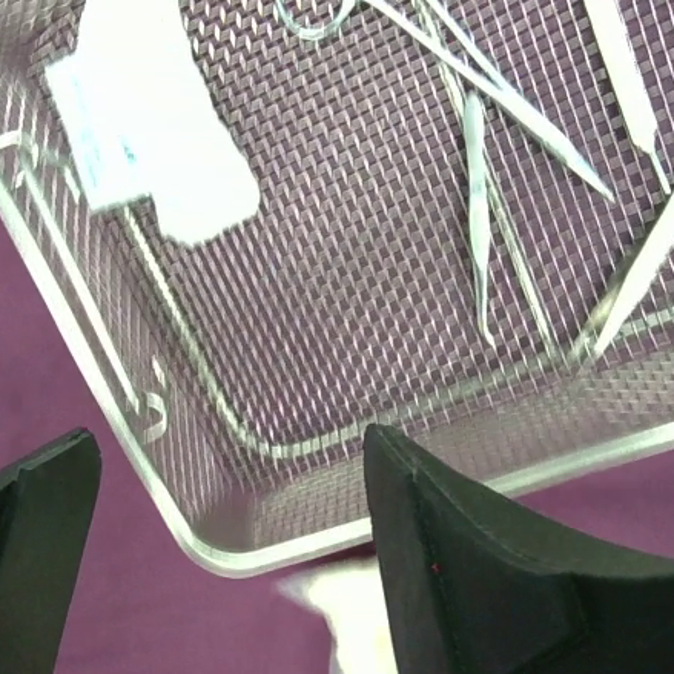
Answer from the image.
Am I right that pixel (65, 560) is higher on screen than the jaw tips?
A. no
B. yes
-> A
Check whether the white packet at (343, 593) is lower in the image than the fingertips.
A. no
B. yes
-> B
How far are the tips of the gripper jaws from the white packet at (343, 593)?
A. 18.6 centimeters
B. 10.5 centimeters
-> A
